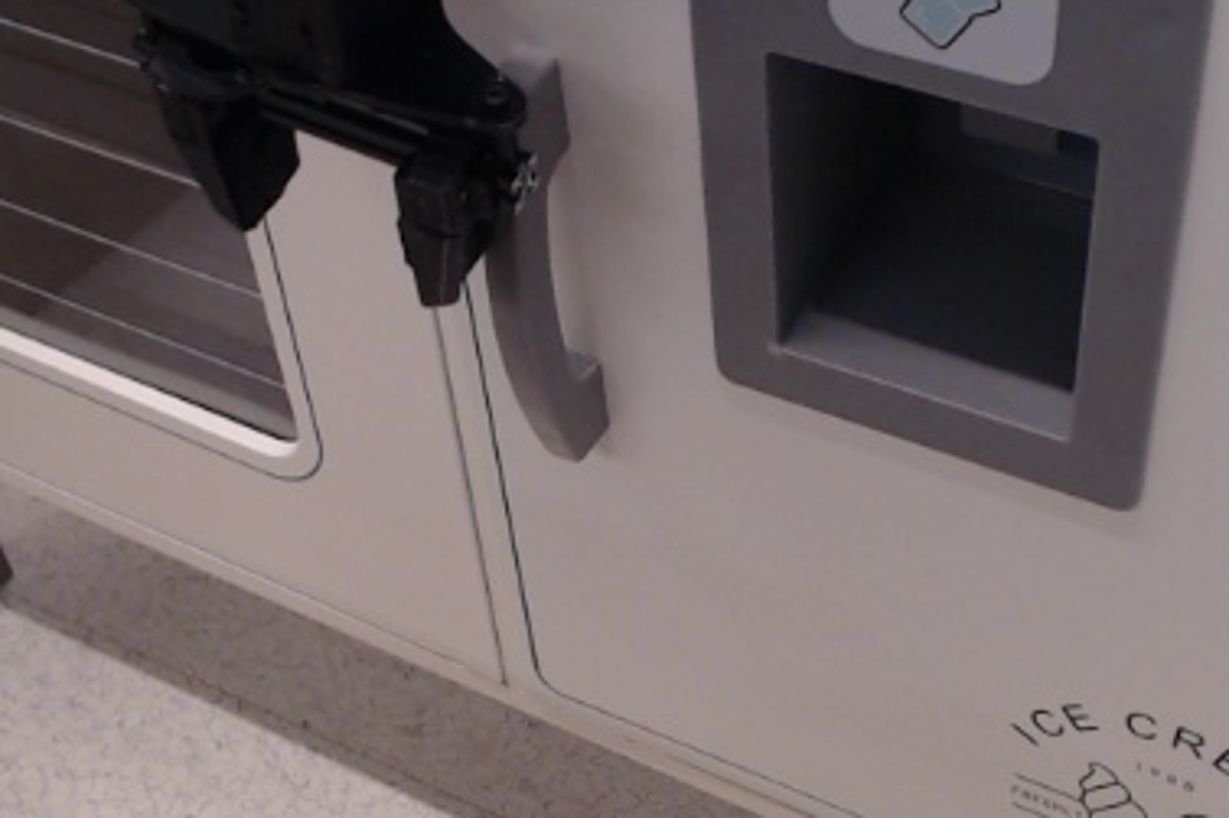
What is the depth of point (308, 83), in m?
0.43
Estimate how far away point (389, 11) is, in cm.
42.9
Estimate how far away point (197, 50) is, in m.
0.45
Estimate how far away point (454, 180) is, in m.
0.43
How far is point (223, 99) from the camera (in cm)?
45.8
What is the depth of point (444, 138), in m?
0.43
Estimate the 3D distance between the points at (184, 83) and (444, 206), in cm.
6.8
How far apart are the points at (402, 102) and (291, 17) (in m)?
0.03
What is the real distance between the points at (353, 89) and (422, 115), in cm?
1.6
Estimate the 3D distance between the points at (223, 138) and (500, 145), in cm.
7.8
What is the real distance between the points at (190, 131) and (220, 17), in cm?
3.3
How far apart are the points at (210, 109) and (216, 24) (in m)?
0.02
